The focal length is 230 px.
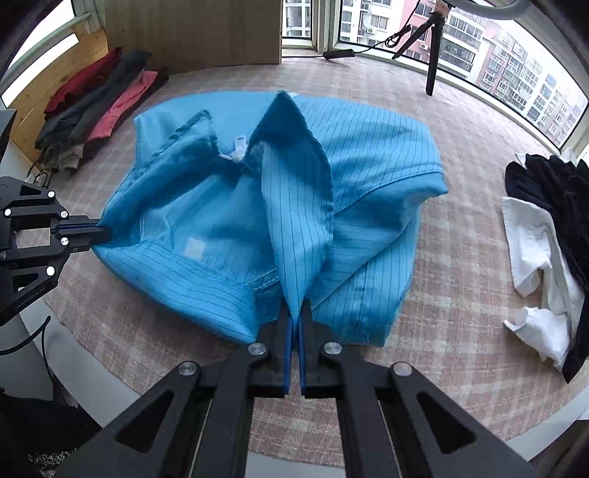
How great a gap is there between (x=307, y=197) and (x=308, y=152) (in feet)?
0.10

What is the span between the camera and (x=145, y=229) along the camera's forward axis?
6.68 inches

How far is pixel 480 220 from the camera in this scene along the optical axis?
0.707 feet

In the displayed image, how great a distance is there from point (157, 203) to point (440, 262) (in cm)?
27.7

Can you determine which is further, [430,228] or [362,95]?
[362,95]

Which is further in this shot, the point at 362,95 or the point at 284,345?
the point at 362,95

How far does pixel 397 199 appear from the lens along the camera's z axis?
0.14m

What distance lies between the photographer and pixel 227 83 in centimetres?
36.5

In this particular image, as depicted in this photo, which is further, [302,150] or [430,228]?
[430,228]

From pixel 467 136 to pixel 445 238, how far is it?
271mm

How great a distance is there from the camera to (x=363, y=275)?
0.14 meters

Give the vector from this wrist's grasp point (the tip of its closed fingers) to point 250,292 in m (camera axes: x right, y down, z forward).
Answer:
(-0.030, -0.005, 0.015)

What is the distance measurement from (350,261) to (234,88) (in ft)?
1.33

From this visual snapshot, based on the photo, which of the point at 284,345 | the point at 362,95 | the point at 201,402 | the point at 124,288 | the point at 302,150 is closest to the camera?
the point at 201,402

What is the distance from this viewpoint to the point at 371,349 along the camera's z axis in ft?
0.53

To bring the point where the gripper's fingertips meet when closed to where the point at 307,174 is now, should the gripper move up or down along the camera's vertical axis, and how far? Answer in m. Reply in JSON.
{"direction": "up", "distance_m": 0.081}

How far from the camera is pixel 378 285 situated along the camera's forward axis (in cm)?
13.4

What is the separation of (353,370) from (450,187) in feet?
0.90

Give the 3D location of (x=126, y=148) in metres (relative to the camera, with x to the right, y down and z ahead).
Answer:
(-0.292, -0.167, 0.285)

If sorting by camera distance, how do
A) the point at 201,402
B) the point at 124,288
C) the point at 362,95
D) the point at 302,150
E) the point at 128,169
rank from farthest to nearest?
the point at 362,95, the point at 128,169, the point at 124,288, the point at 302,150, the point at 201,402

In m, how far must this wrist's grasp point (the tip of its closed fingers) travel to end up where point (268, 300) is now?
0.02

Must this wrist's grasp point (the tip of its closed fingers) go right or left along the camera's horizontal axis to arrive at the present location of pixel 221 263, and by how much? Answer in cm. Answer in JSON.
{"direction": "left", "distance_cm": 5.5}

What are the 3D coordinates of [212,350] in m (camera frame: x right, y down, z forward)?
(-0.065, 0.084, 0.157)

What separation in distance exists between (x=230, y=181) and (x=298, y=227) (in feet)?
0.34

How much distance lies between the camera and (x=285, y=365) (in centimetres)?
7.3

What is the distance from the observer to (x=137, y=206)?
0.562ft

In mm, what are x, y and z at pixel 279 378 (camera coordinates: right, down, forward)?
(-5, 46, 68)
